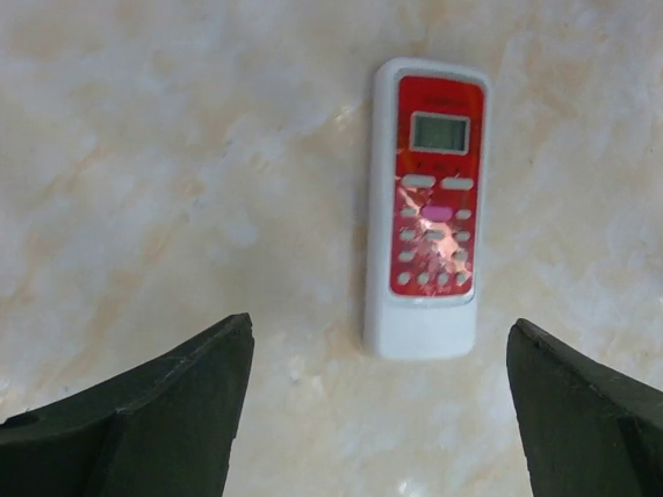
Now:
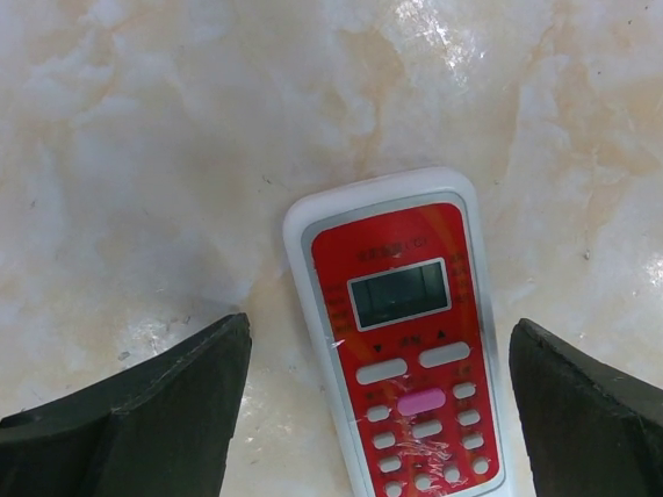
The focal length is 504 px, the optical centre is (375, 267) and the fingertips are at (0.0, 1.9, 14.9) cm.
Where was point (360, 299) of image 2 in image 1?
[417, 127]
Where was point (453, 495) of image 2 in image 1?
[438, 298]
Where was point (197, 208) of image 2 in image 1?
[307, 53]
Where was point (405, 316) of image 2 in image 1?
[440, 148]
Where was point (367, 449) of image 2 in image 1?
[394, 238]
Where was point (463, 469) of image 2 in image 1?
[450, 278]
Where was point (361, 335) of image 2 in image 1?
[411, 152]
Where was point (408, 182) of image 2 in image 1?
[458, 67]
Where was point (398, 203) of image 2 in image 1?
[454, 76]
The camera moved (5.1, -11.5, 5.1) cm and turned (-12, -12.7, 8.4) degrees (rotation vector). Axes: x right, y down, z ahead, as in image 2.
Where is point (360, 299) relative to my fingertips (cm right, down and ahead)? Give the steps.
In image 1: (417, 127)
Lens distortion: small
With the camera's turn undone = (417, 127) rotated by (12, 12.7, -8.4) degrees = (510, -19)
Parallax in y = -19 − 299 = -318 px
Pixels from centre = -19 − 267 = -286 px
Depth = (focal length × move down − pixels from centre × move ahead) / parallax = (504 × (-11.5) − (-286) × 5.1) / (-318) = (-5796 − (-1458.6)) / (-318) = -4337.4 / (-318) = 13.6 cm
Right of the camera = (x − centre x) × depth / focal length = (360 − 375) × 13.6 / 504 = -0.4 cm
Down from the camera = (y − centre y) × depth / focal length = (299 − 267) × 13.6 / 504 = 0.9 cm
Offset = (right, down, depth) − fingertips = (-0.4, 0.9, 13.6) − (0.0, 1.9, 14.9) = (-0.4, -1.0, -1.3) cm
Between the fingers? maybe
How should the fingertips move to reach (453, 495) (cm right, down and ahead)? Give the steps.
In image 1: (438, 298)
Lens distortion: small
With the camera's turn undone = (438, 298) rotated by (12, 12.7, -8.4) degrees = (554, 172)
Parallax in y = 172 − 495 = -323 px
Pixels from centre = 172 − 267 = -95 px
Depth = (focal length × move down − pixels from centre × move ahead) / parallax = (504 × (-11.5) − (-95) × 5.1) / (-323) = (-5796 − (-484.5)) / (-323) = -5311.5 / (-323) = 16.4 cm
Right of the camera = (x − centre x) × depth / focal length = (453 − 375) × 16.4 / 504 = 2.5 cm
Down from the camera = (y − centre y) × depth / focal length = (495 − 267) × 16.4 / 504 = 7.4 cm
Offset = (right, down, depth) − fingertips = (2.5, 7.4, 16.4) − (0.0, 1.9, 14.9) = (2.5, 5.5, 1.5) cm
Between the fingers? no
